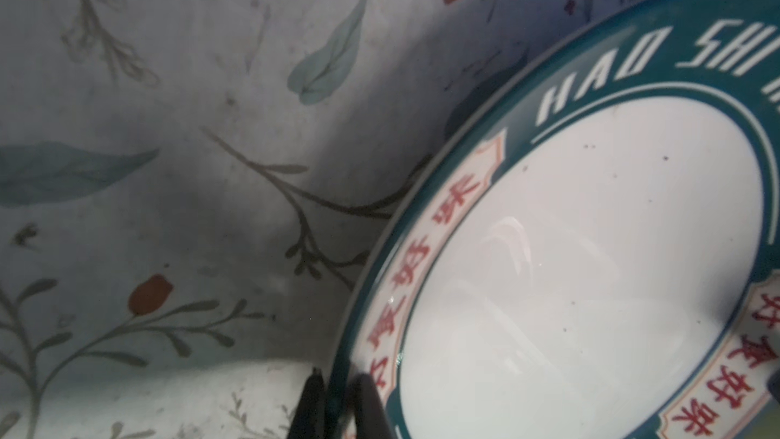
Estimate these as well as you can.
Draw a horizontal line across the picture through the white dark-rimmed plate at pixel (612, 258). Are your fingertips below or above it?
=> Below
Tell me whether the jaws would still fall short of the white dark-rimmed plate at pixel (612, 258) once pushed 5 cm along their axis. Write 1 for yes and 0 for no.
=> 0
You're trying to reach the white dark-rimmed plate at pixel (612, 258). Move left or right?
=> Right
